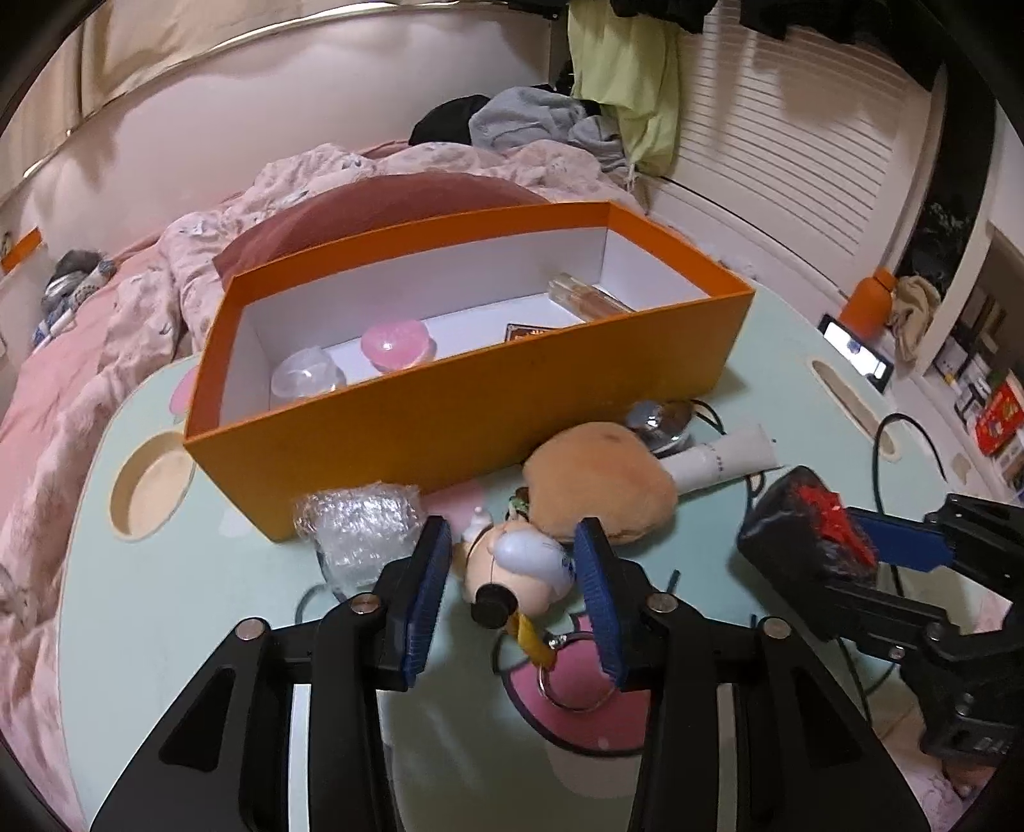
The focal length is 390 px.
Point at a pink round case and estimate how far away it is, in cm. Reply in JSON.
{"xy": [394, 343], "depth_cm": 21.1}
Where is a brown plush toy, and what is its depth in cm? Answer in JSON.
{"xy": [602, 480], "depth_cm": 12.8}
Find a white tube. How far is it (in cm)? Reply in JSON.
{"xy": [717, 458], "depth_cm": 15.3}
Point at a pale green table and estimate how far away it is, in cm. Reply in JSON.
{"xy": [192, 608], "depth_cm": 11.5}
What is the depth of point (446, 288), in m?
0.23
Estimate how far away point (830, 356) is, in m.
0.24
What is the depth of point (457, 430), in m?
0.14
